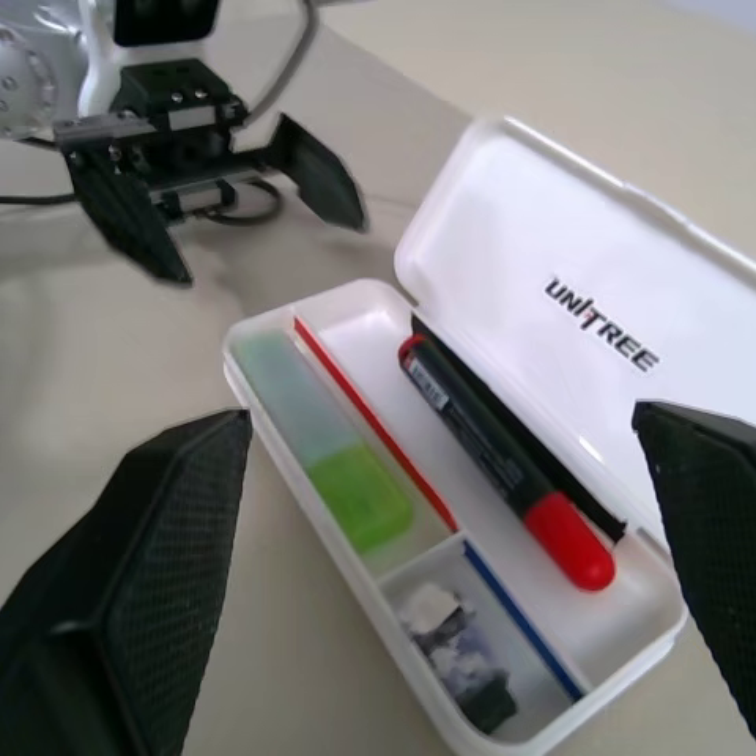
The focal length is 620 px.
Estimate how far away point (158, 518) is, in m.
0.066
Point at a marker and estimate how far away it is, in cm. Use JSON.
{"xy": [545, 511], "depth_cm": 21.6}
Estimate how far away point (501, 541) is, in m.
0.223
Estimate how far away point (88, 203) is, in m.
0.234
